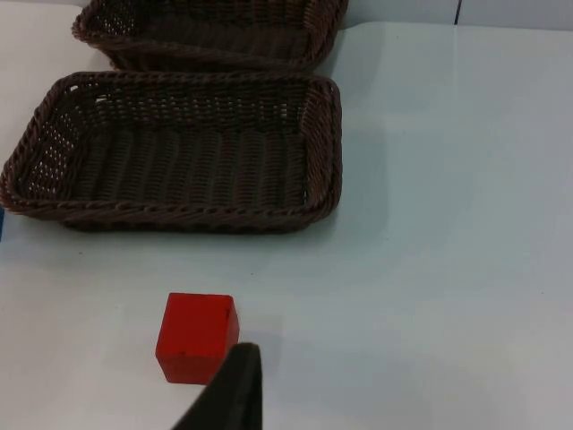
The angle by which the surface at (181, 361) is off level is 90°.
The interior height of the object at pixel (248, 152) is 2.0 in.
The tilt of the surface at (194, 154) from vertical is 89°.
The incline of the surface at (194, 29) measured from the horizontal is 0°.
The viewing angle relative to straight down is 42°.
